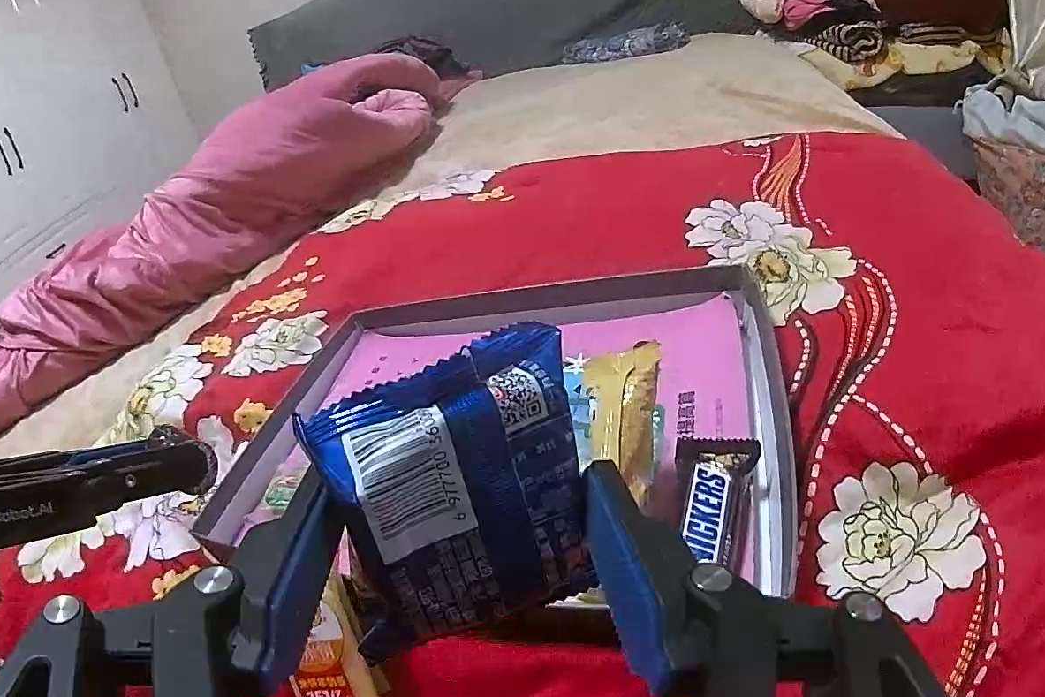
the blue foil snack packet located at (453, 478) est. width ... 2.0 inches
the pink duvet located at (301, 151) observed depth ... 32.4 inches
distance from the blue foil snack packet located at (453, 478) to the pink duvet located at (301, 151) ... 32.7 inches
